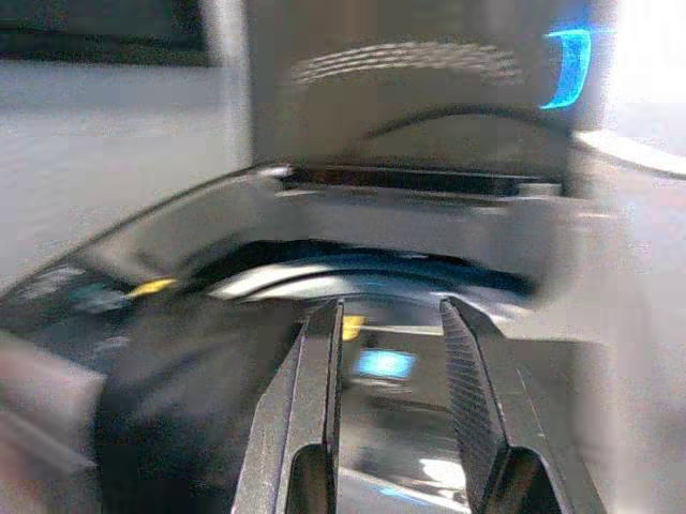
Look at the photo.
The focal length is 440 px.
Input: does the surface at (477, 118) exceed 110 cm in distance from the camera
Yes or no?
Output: no
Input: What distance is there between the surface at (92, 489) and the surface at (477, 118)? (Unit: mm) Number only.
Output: 472
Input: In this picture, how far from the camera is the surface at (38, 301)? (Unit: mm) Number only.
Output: 319
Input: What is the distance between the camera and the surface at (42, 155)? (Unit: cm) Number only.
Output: 49.3
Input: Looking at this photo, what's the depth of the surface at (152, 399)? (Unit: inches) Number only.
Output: 9.0
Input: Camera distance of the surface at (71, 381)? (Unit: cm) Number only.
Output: 25.7
